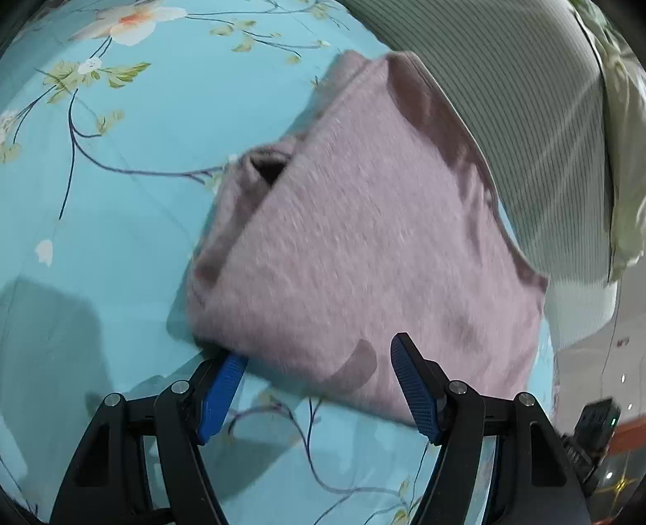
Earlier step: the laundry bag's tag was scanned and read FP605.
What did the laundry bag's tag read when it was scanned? FP605
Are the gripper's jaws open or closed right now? Open
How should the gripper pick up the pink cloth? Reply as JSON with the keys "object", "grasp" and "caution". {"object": "pink cloth", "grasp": "pinch a fold or the near edge between the two fingers", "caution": "avoid catching the sheet underneath"}
I'd like the distance from the camera to point 232,427. Use a full sentence. The estimated depth of point 232,427 from the camera is 4.1 in.
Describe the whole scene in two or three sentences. A folded, soft-looking pink cloth lies on a light blue sheet printed with flowers and branches. A black two-fingered gripper with blue pads reaches in from the bottom of the view. Grey-green striped fabric is at the upper right, with a pale floor beyond it.
